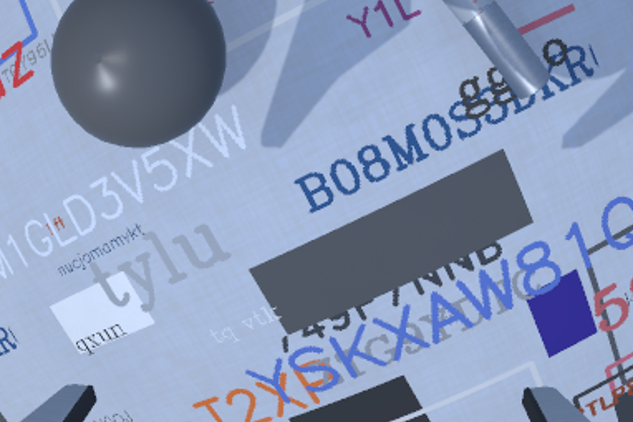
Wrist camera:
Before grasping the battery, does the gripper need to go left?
No.
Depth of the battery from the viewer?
6.5 inches.
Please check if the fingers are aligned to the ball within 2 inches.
No.
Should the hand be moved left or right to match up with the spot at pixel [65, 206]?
Left.
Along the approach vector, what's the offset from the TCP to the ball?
1.6 inches.
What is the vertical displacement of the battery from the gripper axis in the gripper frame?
Up by 3.2 inches.
